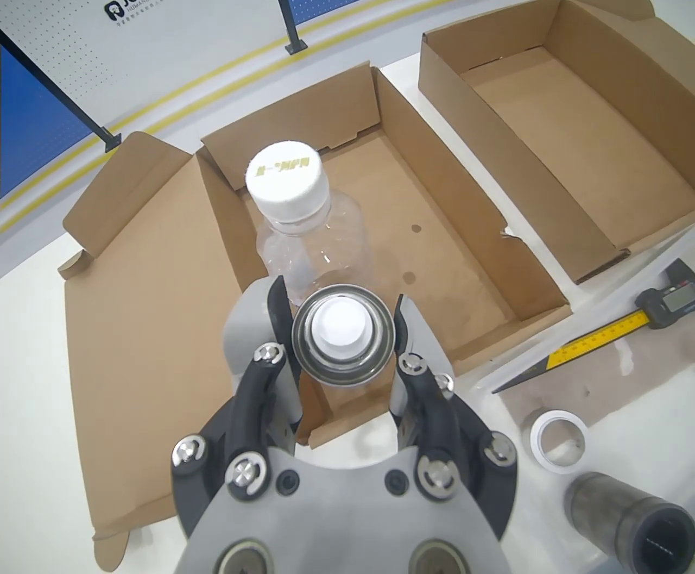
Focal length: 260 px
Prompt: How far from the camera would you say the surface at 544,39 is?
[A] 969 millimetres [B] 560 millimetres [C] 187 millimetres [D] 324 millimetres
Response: [D]

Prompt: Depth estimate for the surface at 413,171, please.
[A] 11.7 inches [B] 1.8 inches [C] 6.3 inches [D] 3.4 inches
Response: [A]

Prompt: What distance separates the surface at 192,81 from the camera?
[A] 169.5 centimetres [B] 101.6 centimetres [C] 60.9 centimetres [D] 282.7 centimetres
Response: [A]

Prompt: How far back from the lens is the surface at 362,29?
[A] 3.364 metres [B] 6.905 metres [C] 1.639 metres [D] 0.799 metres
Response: [C]

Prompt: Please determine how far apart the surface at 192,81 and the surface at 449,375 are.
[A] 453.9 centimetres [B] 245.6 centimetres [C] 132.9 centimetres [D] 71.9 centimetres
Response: [B]

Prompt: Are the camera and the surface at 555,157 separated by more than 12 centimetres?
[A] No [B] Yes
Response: [B]

